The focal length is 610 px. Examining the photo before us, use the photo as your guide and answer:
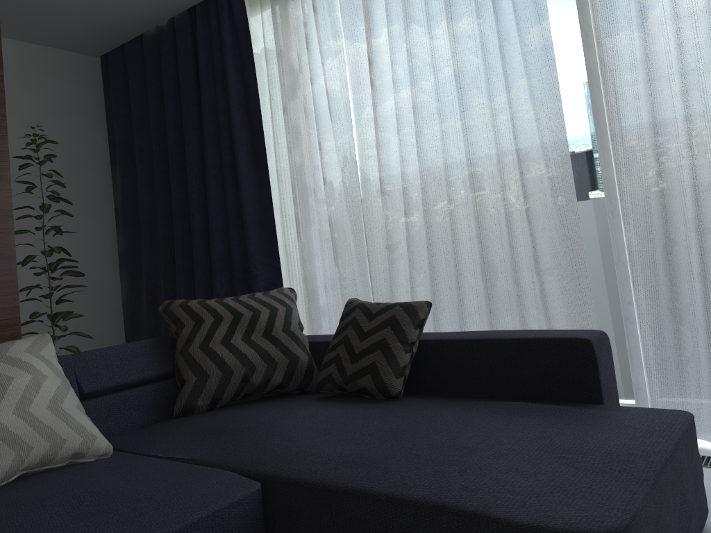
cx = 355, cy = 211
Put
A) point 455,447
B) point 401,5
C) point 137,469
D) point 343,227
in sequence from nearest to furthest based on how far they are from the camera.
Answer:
point 455,447, point 137,469, point 401,5, point 343,227

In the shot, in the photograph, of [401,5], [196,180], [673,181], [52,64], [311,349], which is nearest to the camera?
[673,181]

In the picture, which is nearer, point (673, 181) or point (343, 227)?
point (673, 181)

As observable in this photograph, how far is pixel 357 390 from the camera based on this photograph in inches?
86.3

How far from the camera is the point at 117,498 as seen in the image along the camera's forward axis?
1.46 meters

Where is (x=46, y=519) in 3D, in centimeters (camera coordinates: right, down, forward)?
(-69, 69, 138)

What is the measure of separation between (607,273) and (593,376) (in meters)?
0.81

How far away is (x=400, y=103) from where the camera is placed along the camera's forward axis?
10.2ft

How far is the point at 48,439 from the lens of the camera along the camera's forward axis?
1725mm

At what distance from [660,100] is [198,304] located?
1.96m

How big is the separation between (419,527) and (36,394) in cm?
117

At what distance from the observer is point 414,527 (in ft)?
4.27

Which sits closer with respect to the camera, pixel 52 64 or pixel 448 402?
pixel 448 402

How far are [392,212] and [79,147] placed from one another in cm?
255

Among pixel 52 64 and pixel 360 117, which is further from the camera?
pixel 52 64

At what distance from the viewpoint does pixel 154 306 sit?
4238 mm

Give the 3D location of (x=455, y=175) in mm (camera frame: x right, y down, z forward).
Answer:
(478, -171, 2923)

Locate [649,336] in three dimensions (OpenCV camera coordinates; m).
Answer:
(1.13, 0.48, 2.36)

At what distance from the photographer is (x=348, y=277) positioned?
3303 mm

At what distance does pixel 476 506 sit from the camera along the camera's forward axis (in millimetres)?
1238

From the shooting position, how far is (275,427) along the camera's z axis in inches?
73.8

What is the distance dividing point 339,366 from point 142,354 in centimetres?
77

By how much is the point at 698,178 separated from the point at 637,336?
0.69 m
